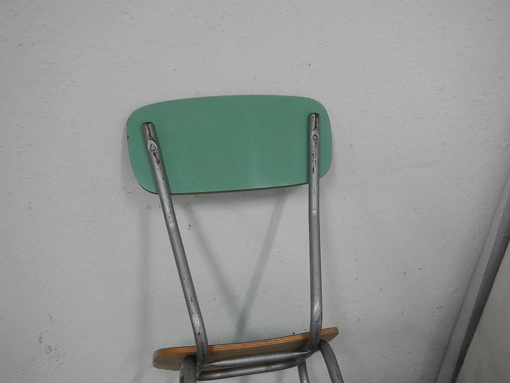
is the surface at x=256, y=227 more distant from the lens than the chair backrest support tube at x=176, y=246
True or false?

True

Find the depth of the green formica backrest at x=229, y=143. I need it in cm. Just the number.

87.2

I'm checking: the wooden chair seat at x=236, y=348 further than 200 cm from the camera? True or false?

False

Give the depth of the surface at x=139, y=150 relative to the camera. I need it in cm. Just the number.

85.4

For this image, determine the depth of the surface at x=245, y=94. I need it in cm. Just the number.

89.0

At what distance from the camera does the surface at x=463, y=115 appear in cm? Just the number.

98.5

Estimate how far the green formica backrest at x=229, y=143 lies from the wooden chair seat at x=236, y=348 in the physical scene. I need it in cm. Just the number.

36.9

